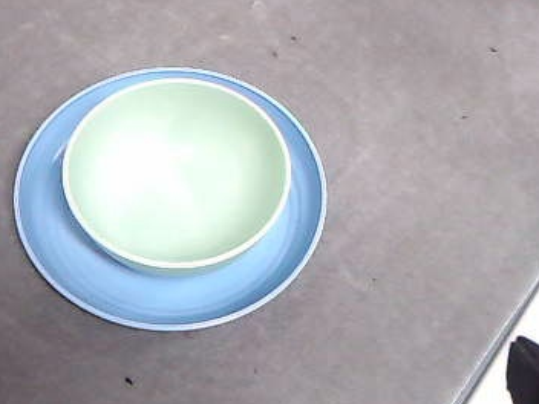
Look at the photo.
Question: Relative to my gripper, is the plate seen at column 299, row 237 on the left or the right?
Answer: right

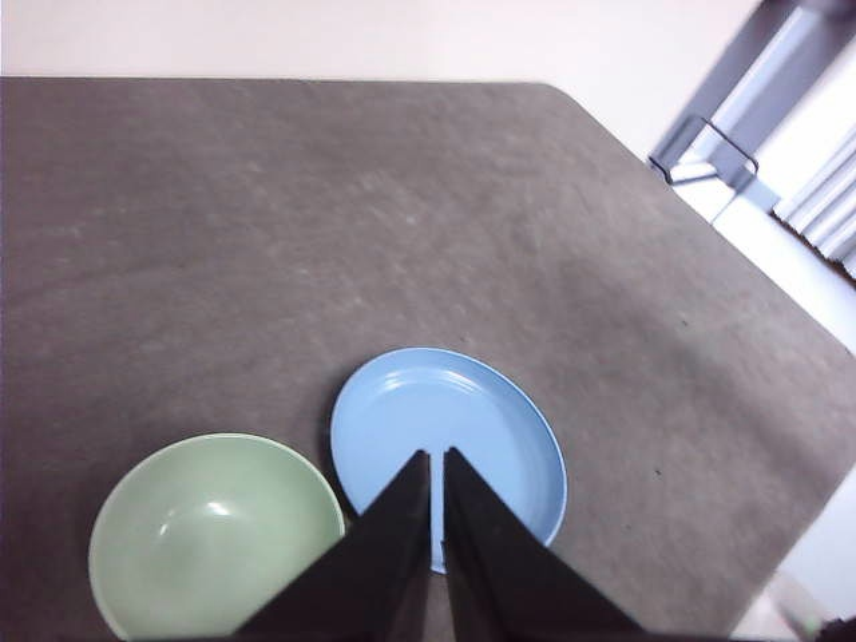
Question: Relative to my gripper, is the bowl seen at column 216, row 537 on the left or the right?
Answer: left

